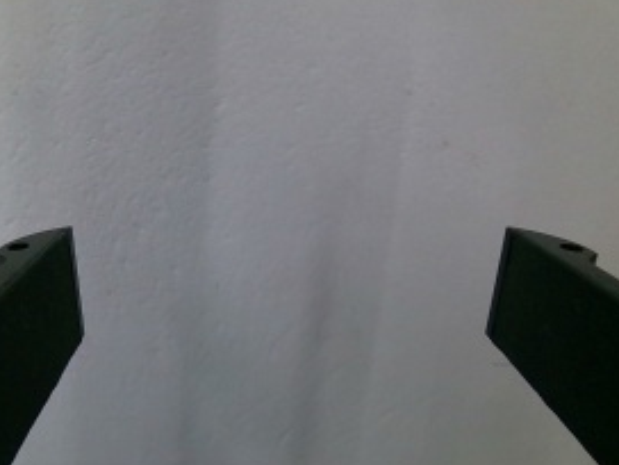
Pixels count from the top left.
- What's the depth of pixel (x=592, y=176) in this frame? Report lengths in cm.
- about 17.8 cm
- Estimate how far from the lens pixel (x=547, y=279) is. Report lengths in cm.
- about 9.7 cm
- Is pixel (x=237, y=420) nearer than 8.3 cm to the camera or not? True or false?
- false
